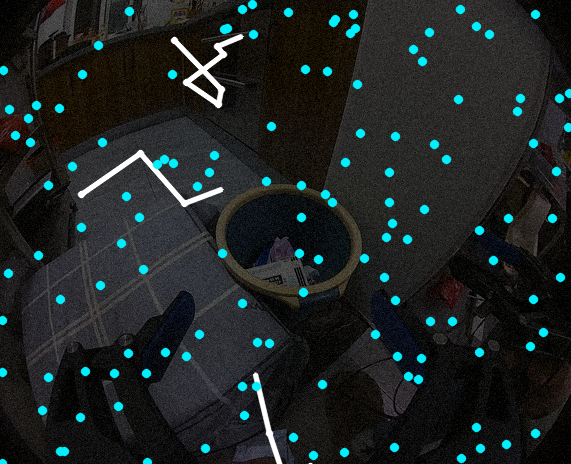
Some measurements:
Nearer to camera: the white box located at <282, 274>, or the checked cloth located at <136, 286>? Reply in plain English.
The checked cloth is closest.
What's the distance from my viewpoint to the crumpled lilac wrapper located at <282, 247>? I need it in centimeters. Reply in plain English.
47.4 cm.
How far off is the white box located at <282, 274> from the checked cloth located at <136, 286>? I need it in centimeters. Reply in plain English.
I get 28.8 cm.
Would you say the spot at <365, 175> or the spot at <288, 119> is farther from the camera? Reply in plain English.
The spot at <288, 119> is further.
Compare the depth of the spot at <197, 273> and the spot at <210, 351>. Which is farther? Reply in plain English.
That's the spot at <197, 273>.
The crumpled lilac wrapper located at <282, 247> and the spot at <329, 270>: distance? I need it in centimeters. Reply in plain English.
About 12.8 cm apart.
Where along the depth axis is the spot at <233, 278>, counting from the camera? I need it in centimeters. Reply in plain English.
The depth is 33.5 cm.
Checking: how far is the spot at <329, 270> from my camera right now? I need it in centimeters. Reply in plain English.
I'd say 50.2 cm.
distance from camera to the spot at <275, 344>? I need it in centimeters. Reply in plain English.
I'd say 27.4 cm.
